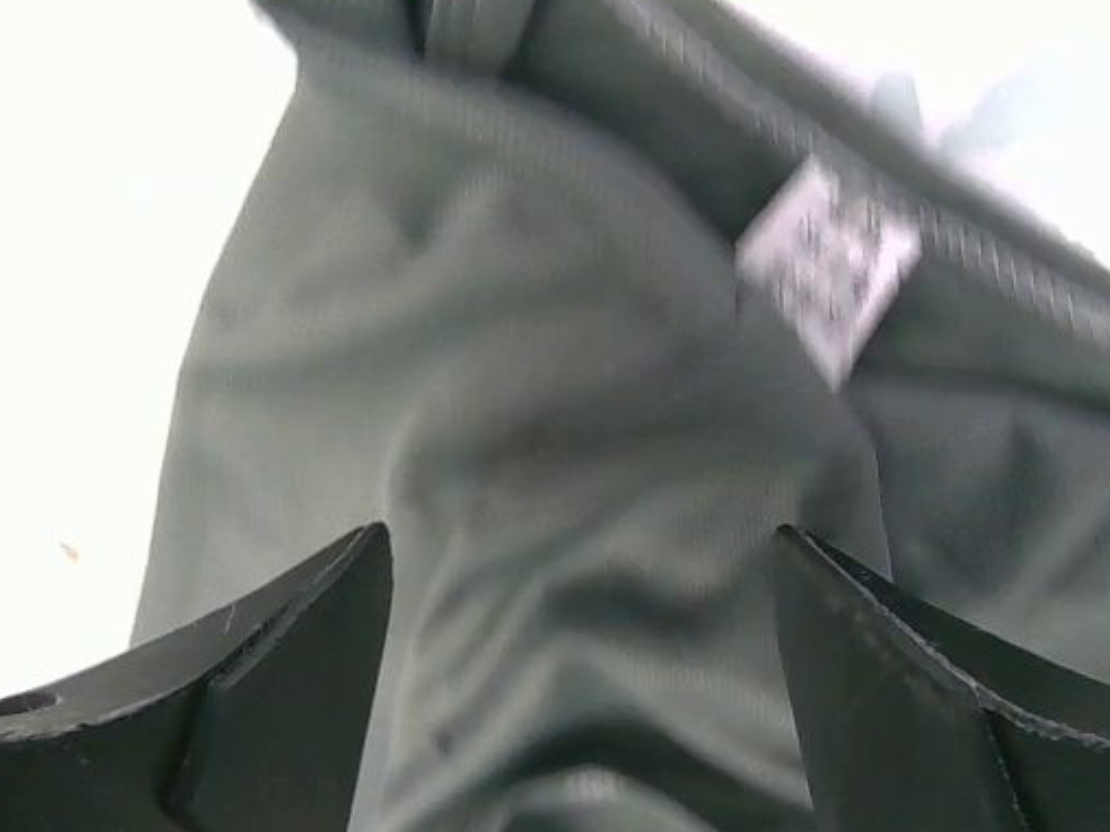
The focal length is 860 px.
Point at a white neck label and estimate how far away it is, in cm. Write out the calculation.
Pixel: (828, 261)
Endpoints: (762, 213), (885, 312)
Size in the image = sqrt((885 - 762)**2 + (312 - 213)**2) = 158 px
Actual size ~ 2.4 cm
Distance from the camera = focal length * actual size / size in the image = 860 * 2.4 / 158 = 13.1 cm
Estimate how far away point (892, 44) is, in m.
0.11
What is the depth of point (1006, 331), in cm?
12.9
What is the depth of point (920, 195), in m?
0.12
